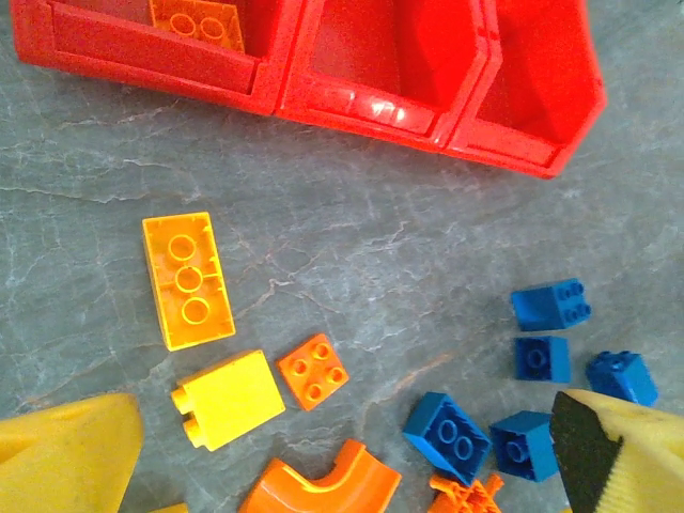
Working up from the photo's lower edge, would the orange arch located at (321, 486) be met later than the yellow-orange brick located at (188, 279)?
no
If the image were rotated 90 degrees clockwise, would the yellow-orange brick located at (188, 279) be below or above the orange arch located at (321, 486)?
above
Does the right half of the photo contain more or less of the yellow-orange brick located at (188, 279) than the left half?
less
